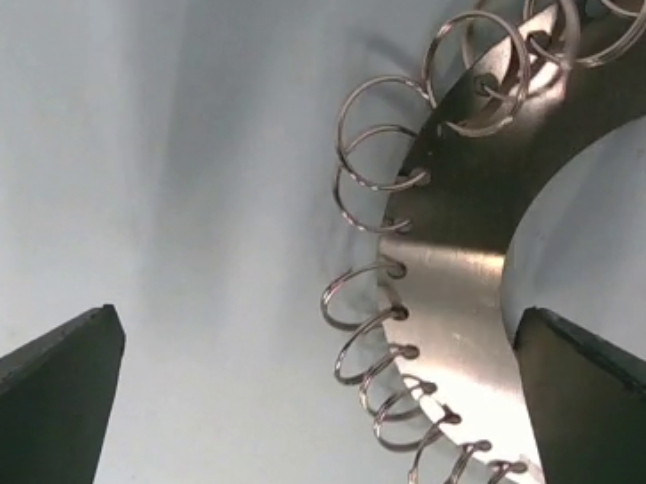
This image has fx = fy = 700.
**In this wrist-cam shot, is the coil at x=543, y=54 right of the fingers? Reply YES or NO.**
YES

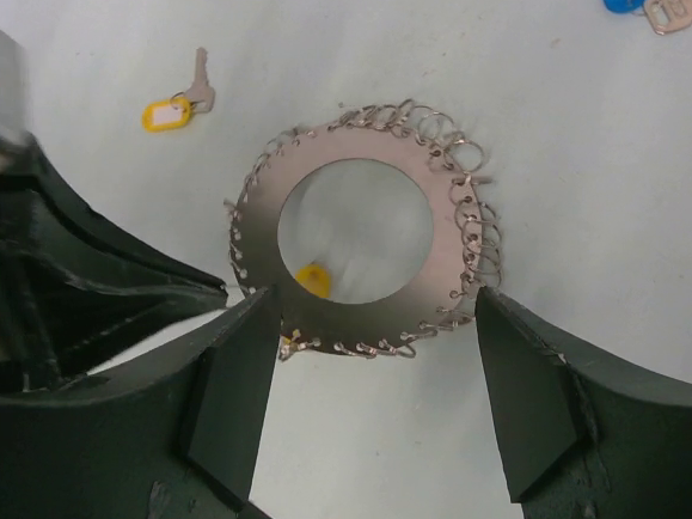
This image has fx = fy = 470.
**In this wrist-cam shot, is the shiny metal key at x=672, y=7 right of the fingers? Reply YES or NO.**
YES

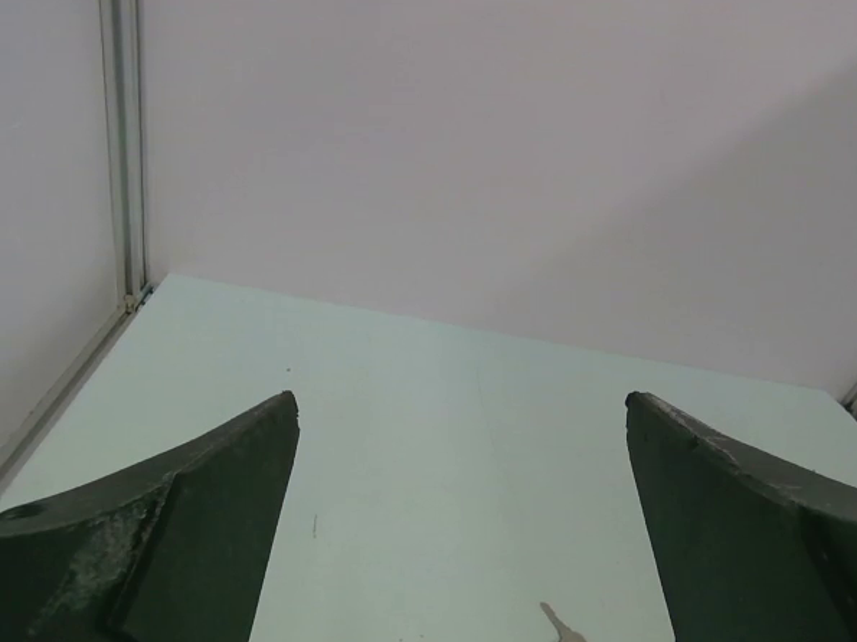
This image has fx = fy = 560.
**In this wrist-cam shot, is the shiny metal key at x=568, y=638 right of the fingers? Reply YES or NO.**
YES

